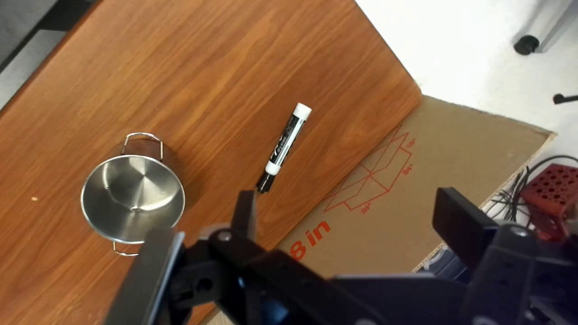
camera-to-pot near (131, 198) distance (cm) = 38
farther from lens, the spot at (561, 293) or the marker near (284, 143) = marker near (284, 143)
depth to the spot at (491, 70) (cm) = 49
